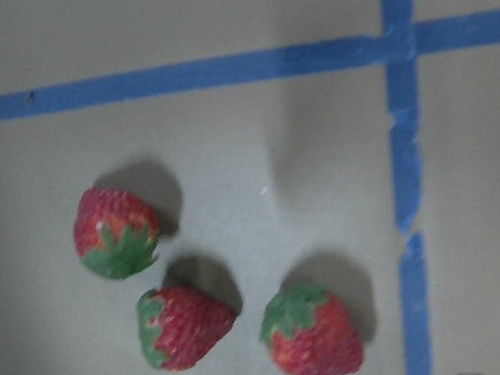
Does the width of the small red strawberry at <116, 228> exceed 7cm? no
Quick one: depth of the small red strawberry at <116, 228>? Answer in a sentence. The depth is 19.1cm.
